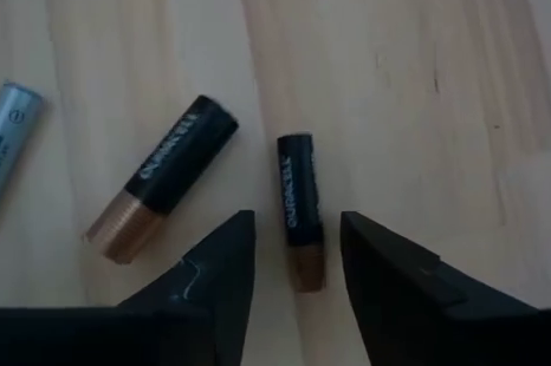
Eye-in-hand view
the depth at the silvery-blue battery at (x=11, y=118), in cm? 10.0 cm
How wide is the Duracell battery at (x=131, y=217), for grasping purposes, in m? 0.013 m
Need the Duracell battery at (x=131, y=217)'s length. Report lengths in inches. 1.9 in
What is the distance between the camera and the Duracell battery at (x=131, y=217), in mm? 97 mm
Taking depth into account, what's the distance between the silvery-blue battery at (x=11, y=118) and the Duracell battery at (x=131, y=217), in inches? 1.6 in
